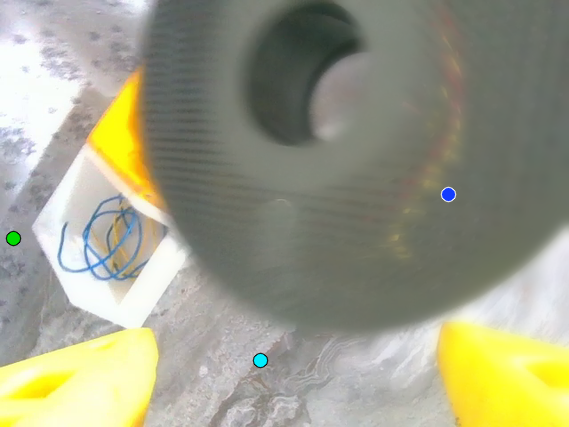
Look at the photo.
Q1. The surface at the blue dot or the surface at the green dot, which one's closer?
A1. The surface at the blue dot

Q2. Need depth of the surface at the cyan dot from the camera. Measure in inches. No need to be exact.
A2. 12 in

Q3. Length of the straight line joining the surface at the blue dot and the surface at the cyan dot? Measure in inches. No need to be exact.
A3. 10 in

